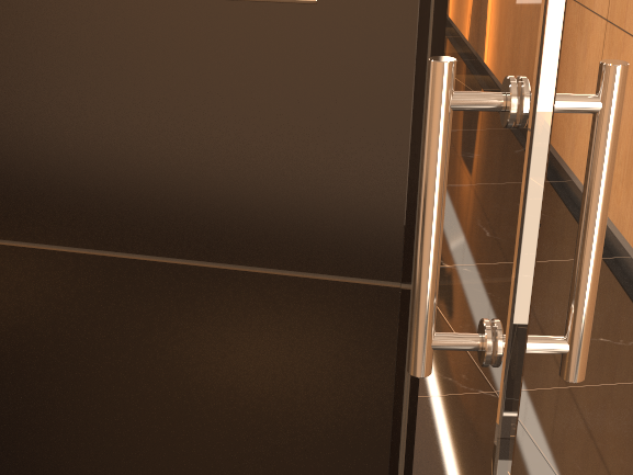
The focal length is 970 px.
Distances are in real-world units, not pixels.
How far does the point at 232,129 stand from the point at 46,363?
0.68m

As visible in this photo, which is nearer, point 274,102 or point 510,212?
point 510,212

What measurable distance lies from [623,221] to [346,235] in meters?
2.81

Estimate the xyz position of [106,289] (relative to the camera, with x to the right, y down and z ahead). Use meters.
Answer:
(-0.43, 0.10, 1.96)

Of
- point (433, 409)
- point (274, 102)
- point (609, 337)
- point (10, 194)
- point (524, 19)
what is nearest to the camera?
point (524, 19)

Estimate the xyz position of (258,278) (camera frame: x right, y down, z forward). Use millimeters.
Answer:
(-113, 78, 1888)

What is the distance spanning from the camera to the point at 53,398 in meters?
2.09

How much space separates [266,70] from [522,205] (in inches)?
37.9

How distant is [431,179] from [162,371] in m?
1.23

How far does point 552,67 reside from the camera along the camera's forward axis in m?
0.80

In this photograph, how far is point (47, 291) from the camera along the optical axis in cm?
199

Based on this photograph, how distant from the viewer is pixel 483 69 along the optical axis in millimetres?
1028

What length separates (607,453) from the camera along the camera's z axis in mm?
2992

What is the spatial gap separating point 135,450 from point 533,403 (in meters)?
1.58

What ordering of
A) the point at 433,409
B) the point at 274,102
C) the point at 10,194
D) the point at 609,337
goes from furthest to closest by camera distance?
the point at 609,337, the point at 10,194, the point at 274,102, the point at 433,409

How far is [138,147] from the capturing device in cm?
183

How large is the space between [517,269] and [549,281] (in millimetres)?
3342

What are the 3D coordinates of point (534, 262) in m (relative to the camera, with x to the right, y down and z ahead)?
(0.19, 0.02, 0.87)

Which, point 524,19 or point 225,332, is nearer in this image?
point 524,19

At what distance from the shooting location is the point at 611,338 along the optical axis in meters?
3.67

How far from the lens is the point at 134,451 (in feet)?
6.89

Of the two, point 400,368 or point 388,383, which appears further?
point 388,383

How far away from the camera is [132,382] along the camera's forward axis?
6.67 ft
